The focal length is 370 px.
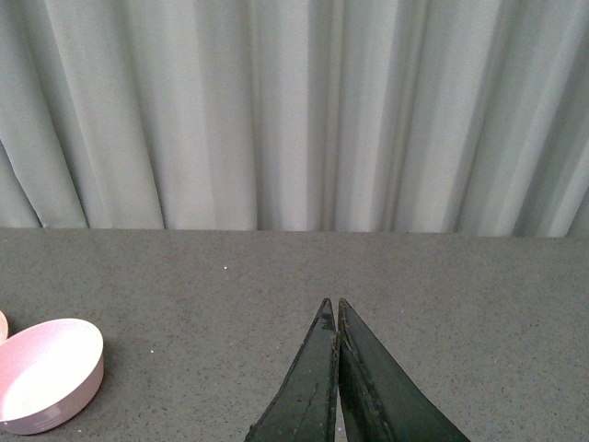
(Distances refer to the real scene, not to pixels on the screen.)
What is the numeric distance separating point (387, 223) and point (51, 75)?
620 millimetres

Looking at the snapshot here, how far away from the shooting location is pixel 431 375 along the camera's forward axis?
417 millimetres

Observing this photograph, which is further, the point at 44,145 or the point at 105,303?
the point at 44,145

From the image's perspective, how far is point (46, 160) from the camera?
59.7 cm

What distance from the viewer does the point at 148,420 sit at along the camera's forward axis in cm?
37.0

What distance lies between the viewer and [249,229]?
690 millimetres

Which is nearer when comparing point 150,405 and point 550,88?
point 150,405

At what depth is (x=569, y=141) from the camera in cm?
60.4

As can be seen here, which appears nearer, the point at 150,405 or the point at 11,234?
the point at 150,405

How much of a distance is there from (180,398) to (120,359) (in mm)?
99

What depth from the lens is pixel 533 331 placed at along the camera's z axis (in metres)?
0.475

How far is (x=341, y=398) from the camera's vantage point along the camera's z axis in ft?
0.284

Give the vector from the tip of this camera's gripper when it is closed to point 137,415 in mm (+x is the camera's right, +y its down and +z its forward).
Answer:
(-170, 174, 274)

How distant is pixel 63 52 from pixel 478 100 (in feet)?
1.993

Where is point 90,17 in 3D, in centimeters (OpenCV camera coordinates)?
(-27.3, -27.9, 48.6)

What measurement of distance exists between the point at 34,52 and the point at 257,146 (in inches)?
14.07

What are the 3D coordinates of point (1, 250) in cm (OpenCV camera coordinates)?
(-50.5, 4.2, 62.5)

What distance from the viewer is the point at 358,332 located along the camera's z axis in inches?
3.34

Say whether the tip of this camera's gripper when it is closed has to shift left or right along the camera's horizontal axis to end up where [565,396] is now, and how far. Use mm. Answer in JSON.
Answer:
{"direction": "right", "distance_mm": 287}

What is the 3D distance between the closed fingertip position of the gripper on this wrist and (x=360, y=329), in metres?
0.015

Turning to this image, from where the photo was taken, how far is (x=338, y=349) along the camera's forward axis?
0.270 ft

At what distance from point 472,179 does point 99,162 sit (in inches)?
25.71

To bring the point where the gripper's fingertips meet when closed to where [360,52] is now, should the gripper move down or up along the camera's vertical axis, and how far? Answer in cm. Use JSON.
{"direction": "up", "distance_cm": 28.6}

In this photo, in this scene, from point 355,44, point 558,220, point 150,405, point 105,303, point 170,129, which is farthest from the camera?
point 558,220

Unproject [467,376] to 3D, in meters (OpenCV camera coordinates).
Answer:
(0.197, 0.172, 0.416)

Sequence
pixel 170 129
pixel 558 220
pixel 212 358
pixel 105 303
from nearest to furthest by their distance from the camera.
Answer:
pixel 212 358, pixel 105 303, pixel 170 129, pixel 558 220

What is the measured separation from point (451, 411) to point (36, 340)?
1.528 feet
